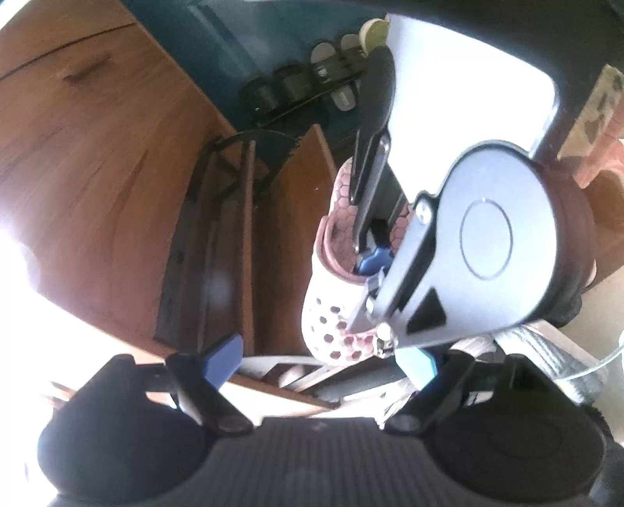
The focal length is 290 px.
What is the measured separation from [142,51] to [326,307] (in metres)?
0.586

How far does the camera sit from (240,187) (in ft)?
1.918

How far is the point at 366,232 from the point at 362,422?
0.107 m

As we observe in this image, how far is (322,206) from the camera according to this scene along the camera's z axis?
515 millimetres

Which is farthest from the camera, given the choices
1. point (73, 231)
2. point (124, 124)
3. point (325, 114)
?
point (325, 114)

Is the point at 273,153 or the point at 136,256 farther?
the point at 273,153

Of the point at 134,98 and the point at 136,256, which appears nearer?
the point at 136,256

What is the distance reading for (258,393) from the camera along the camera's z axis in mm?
334

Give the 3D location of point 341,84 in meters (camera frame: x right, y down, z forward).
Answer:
(0.067, -0.574, 0.768)

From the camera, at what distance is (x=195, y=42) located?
609 mm

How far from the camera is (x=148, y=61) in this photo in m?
0.370

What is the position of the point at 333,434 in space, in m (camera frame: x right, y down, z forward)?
(0.003, 0.035, 0.054)

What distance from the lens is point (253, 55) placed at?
68.7 cm

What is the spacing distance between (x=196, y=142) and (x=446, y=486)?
0.559 meters

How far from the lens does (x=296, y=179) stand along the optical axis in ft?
2.094

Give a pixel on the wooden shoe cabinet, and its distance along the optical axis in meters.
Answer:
[116, 175], 0.260 meters

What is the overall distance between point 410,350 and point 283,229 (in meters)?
0.523

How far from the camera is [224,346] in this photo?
11.8cm
